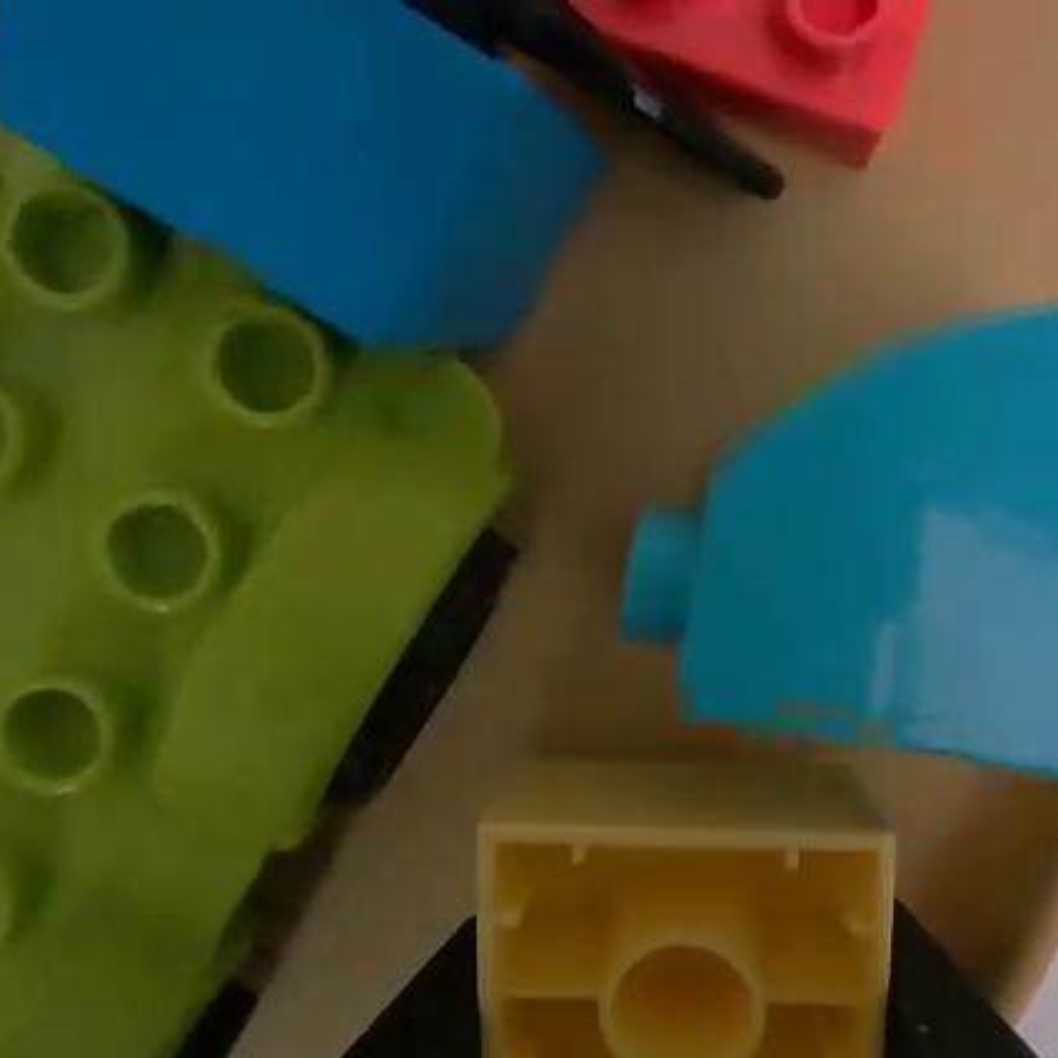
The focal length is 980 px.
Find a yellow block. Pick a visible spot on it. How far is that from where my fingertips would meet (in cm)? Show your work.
Where the fingertips would meet: pixel (682, 962), depth ≈ 9.5 cm
Yellow block: pixel (687, 936), depth ≈ 7.2 cm
Ahead = object depth - fingertip depth = 7.2 - 9.5 = -2.3 cm
Right of the fingertips ≈ 0.0 cm
Down from the fingertips ≈ -1.0 cm
Distance = sqrt(ahead^2 + right^2 + down^2) = sqrt((-2.3)^2 + 0.0^2 + (-1.0)^2) = 2.5 cm
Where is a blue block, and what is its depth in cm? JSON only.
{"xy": [308, 150], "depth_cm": 6.2}
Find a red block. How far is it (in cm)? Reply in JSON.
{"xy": [779, 51], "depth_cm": 8.2}
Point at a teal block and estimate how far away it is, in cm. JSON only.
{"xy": [931, 550], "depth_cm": 6.6}
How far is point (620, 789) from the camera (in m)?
0.09
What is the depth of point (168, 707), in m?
0.07
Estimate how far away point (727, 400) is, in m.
0.10
